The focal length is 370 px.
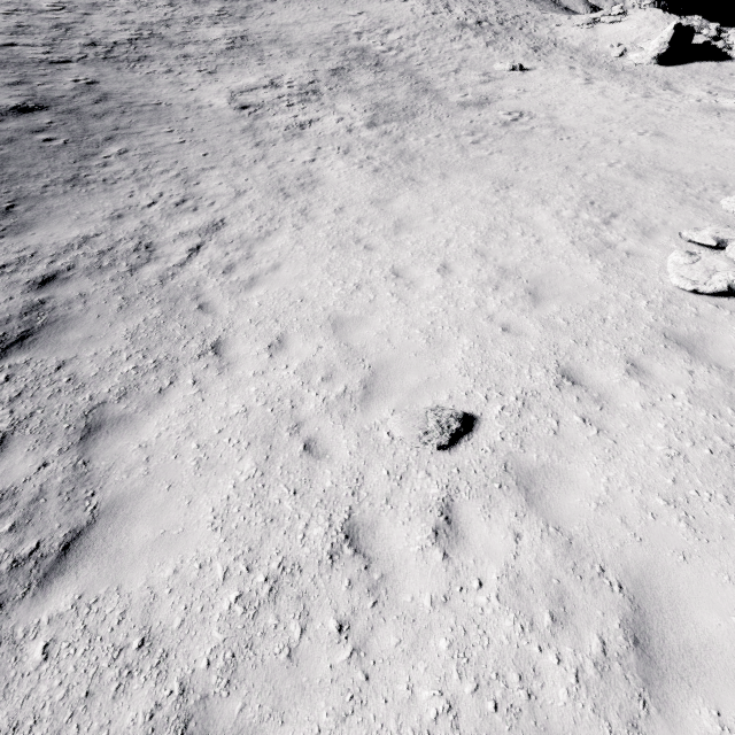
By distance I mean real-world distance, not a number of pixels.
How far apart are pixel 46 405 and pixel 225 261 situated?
472 centimetres

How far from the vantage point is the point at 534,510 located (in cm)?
439

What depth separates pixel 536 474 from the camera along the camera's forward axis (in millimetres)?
4711

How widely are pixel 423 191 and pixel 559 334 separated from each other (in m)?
7.21

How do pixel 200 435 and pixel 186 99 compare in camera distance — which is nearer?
pixel 200 435

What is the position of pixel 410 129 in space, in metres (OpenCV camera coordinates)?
(1.92, -10.61, 16.36)

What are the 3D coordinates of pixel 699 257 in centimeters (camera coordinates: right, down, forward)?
(677, -223, 748)

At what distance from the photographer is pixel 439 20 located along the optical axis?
34125 mm

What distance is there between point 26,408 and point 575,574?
7.43 metres

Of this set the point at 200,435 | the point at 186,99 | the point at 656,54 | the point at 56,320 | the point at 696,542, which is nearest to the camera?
the point at 696,542

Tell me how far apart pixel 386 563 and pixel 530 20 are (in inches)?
1967

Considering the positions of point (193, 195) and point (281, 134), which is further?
point (281, 134)

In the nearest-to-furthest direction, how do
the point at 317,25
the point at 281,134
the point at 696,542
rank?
the point at 696,542, the point at 281,134, the point at 317,25

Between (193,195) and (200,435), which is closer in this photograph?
(200,435)

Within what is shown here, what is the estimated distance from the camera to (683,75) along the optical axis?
24094 mm

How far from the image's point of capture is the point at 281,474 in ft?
15.8

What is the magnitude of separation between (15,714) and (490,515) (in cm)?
478

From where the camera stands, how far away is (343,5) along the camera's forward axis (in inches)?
1352

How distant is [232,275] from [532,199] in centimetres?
868

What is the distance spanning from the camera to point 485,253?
28.7ft

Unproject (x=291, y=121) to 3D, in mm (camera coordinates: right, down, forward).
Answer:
(-3439, -11092, 16547)

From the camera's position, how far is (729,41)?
26.6m

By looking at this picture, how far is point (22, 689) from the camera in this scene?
10.6 ft
